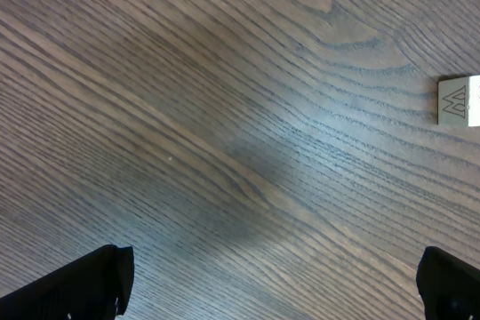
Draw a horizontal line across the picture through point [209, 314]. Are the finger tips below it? No.
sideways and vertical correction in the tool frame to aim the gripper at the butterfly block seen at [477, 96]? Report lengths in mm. Move 131mm to the right and 30mm up.
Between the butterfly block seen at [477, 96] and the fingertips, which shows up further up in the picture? In the picture, the butterfly block seen at [477, 96] appears further up.
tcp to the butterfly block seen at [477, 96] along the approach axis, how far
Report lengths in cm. The butterfly block seen at [477, 96]: 10.4cm.
